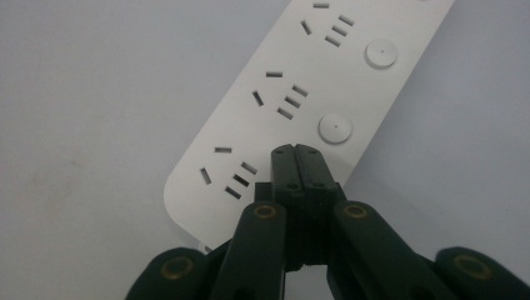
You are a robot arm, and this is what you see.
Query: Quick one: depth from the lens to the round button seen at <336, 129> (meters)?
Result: 0.119 m
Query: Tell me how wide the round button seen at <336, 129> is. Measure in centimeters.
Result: 1.4 cm
